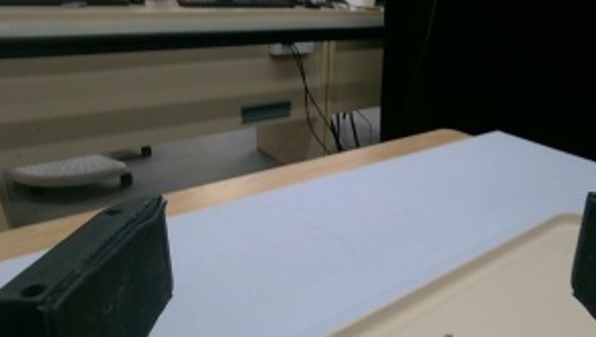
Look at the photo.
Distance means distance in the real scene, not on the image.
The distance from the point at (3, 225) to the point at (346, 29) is 1.14 m.
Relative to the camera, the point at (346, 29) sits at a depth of 1.39 m.
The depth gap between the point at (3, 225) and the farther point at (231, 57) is 0.24 m.
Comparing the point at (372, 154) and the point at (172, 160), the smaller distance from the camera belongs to the point at (372, 154).
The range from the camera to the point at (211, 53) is 1.44 m.
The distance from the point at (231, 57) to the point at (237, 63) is 0.03 m.
